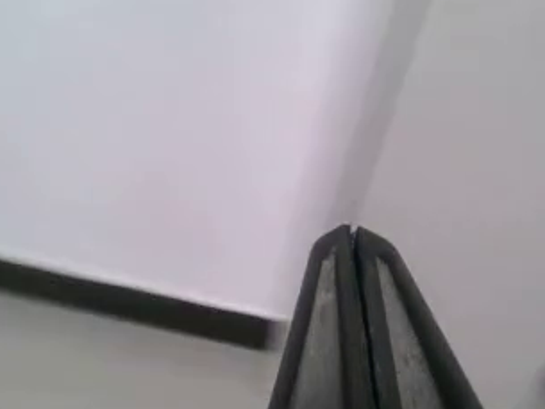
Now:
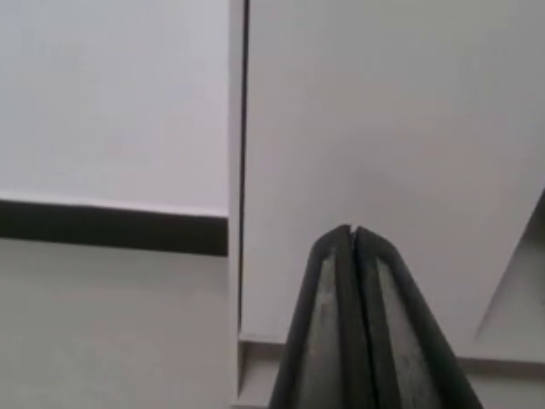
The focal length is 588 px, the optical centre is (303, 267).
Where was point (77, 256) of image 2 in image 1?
[132, 326]
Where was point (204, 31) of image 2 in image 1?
[284, 152]
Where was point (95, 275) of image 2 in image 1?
[148, 348]
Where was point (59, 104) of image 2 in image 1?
[140, 196]
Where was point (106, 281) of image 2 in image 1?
[157, 354]
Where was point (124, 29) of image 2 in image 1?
[211, 142]
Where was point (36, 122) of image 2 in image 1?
[116, 208]
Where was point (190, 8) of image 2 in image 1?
[274, 132]
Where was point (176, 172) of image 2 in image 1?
[236, 264]
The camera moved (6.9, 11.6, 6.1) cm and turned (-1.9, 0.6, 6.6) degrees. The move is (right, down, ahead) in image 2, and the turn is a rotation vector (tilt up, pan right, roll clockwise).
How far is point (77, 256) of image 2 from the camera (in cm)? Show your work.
Match in image 1: (132, 326)
Lens distortion: small
Corrected for the turn = (132, 326) rotated by (1.9, -0.6, -6.6) degrees = (133, 326)
Disparity in y = 326 − 256 = 70 px
Pixels from centre = 326 − 267 = 59 px
Depth = (focal length × move down − pixels from centre × move ahead) ÷ disparity = (588 × 11.6 − 59 × 6.1) ÷ 70 = (6820.8 − 359.9) ÷ 70 = 6460.9 ÷ 70 = 92.3 cm
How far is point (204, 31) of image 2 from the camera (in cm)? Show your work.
Match in image 1: (284, 152)
Lens distortion: small
Corrected for the turn = (284, 152) rotated by (1.9, -0.6, -6.6) degrees = (263, 135)
Disparity in y = 135 − 31 = 104 px
Pixels from centre = 135 − 267 = -132 px
Depth = (focal length × move down − pixels from centre × move ahead) ÷ disparity = (588 × 11.6 − (-132) × 6.1) ÷ 104 = (6820.8 − (-805.2)) ÷ 104 = 7626 ÷ 104 = 73.3 cm
